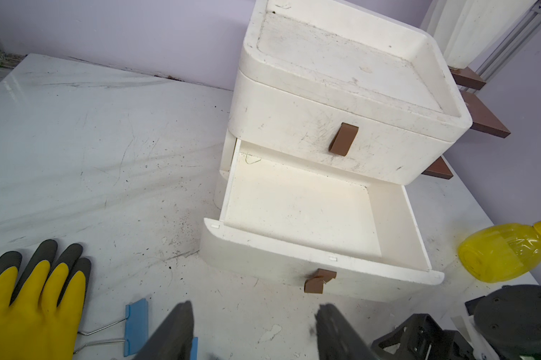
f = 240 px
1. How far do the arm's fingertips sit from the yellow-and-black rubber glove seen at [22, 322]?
301 millimeters.
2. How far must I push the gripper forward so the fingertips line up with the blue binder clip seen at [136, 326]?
117 millimeters.
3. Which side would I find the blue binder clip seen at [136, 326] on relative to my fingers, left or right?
Left.
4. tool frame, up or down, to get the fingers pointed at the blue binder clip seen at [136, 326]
Down.
